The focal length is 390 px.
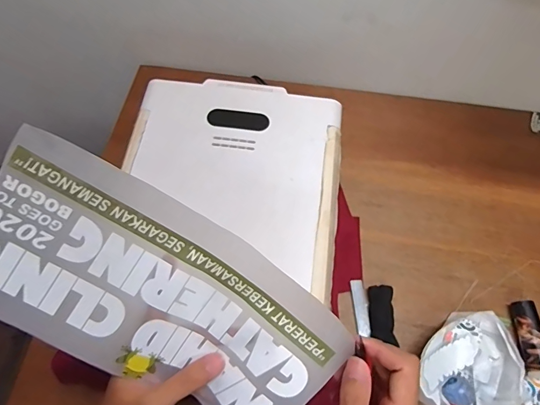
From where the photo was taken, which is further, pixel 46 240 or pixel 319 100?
pixel 319 100

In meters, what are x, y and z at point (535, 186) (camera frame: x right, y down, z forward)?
(0.652, -0.039, 0.928)

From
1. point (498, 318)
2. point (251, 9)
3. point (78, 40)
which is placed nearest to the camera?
point (498, 318)

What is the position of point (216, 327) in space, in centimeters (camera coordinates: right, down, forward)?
(-4.3, 10.1, 31.1)

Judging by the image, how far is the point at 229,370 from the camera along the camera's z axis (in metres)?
0.31

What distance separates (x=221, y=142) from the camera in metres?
0.75

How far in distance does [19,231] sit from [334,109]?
64.0 cm

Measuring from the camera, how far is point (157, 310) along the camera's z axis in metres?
0.30

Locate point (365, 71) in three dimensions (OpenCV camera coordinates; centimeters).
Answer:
(26.3, -35.9, 105.6)

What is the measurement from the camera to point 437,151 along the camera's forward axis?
0.97 meters

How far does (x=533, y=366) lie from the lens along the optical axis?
2.353 ft

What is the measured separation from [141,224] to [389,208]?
0.71 metres

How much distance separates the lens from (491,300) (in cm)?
79.2

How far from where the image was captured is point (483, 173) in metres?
0.94

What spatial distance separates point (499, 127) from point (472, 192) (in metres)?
0.23

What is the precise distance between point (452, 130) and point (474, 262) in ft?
1.19

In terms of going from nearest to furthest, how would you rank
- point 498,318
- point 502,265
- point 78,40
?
1. point 498,318
2. point 502,265
3. point 78,40

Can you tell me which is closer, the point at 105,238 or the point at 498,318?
the point at 105,238

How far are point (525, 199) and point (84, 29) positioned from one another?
144.6 cm

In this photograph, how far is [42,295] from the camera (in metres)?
0.28

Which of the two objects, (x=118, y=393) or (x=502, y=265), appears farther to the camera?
(x=502, y=265)

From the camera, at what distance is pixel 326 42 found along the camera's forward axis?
1.01 m

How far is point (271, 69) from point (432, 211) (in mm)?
568
